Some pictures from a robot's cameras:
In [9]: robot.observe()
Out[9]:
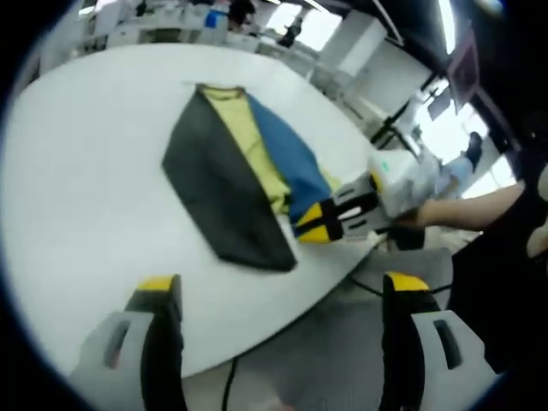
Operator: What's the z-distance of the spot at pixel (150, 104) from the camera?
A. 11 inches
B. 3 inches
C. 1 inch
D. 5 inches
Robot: A
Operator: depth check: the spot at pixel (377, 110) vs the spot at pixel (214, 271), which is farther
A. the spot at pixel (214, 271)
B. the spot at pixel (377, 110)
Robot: B
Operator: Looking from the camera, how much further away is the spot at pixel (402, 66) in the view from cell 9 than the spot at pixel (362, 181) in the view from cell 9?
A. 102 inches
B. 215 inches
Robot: A
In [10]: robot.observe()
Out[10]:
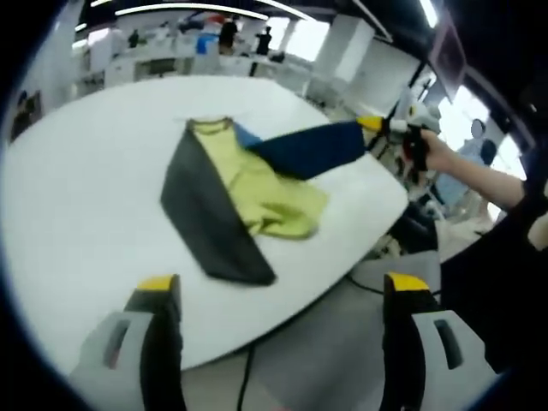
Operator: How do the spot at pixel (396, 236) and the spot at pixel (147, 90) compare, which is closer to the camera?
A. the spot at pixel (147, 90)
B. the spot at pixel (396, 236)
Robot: A
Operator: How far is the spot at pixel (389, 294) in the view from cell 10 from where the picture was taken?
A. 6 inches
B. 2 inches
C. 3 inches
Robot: C
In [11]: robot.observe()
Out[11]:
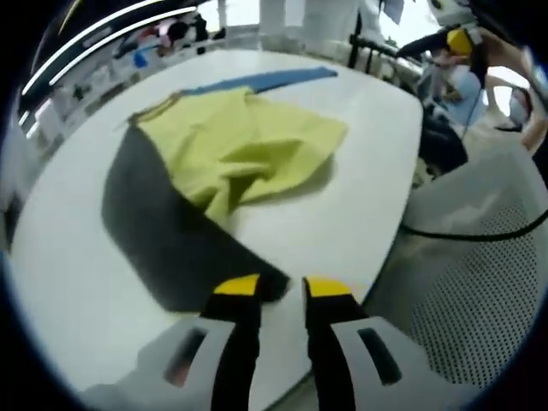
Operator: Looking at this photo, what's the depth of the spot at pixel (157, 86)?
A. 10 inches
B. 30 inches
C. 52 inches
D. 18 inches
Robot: D
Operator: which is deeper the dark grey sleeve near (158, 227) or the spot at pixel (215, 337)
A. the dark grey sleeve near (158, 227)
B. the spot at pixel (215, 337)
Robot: A
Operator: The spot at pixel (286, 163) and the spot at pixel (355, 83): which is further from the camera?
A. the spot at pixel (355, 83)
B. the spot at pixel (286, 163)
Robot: A
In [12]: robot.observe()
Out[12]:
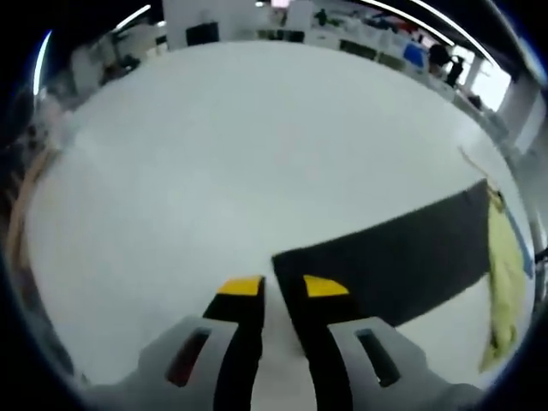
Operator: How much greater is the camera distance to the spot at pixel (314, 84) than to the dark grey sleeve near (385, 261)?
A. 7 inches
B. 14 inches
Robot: A
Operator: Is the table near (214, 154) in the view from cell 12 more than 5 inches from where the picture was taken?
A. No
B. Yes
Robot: B
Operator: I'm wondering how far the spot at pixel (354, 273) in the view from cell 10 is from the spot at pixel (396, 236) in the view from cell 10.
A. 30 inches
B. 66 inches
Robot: A
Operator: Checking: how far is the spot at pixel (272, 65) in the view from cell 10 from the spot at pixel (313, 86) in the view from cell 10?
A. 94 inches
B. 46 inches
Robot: B
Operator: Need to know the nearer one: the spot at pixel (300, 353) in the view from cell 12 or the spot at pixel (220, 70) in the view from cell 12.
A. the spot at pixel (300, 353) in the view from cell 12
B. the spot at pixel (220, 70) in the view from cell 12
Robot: A
